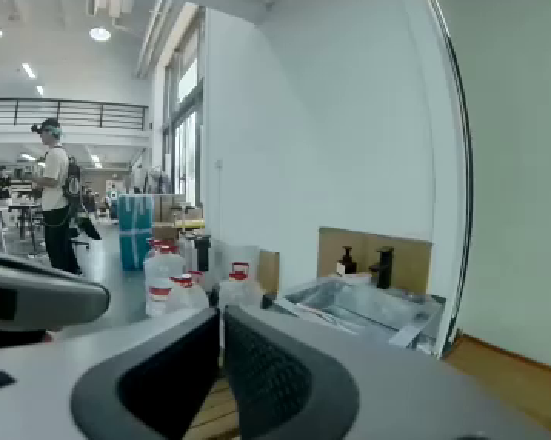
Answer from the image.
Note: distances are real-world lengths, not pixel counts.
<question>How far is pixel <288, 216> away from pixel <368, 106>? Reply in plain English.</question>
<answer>Just about 0.82 m.</answer>
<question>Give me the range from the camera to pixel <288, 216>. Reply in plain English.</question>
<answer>Close to 1.56 m.</answer>
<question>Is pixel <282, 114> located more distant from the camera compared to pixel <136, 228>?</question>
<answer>no</answer>
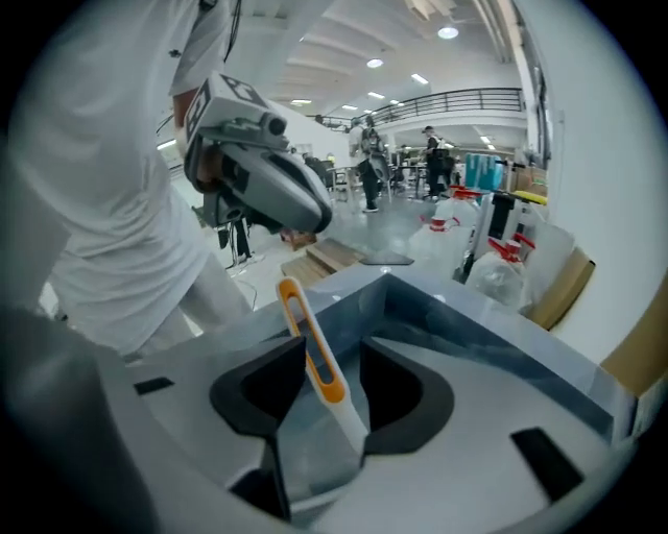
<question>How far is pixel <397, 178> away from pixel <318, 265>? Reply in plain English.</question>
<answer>Just about 3.57 m.</answer>
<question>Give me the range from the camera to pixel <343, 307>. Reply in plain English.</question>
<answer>Close to 0.18 m.</answer>
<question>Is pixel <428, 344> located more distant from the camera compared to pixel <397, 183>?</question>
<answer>no</answer>
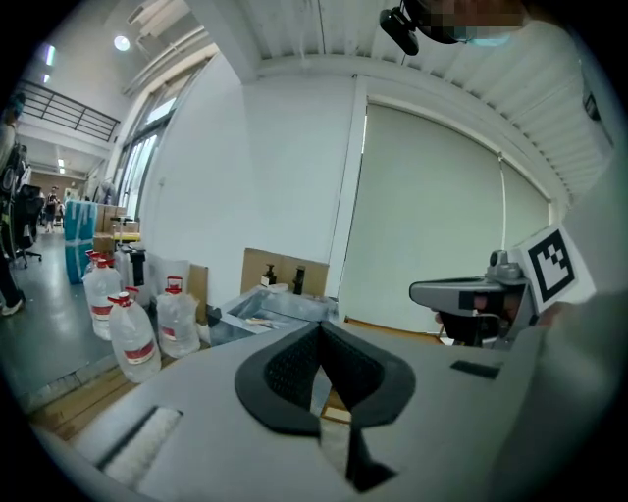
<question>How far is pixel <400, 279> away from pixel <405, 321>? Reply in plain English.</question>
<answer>Just about 0.37 m.</answer>
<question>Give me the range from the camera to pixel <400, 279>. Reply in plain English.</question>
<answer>Close to 1.04 m.</answer>
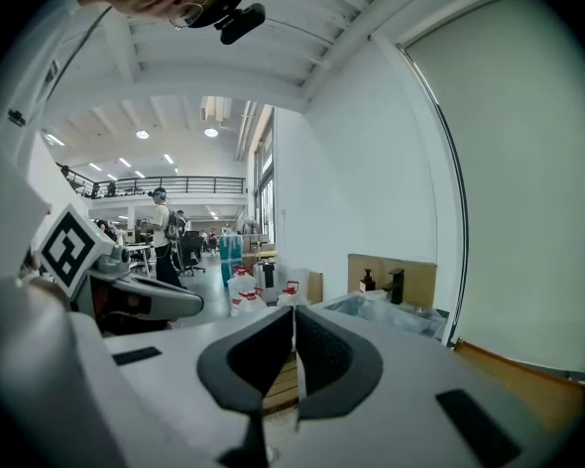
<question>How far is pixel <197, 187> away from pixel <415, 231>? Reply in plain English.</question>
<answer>Just about 6.93 m.</answer>
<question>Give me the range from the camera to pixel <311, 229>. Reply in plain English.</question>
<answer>Close to 1.56 m.</answer>
